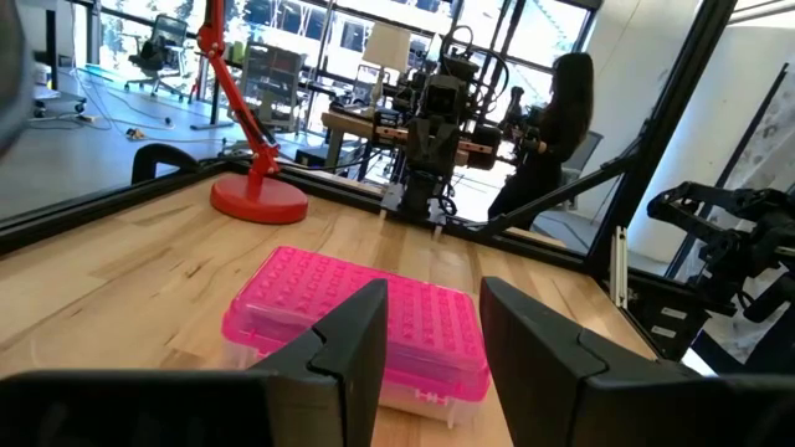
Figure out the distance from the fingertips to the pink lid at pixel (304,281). roughly 25.5 centimeters
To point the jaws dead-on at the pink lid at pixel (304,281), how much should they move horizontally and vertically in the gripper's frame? left 9.3 centimeters, down 10.6 centimeters
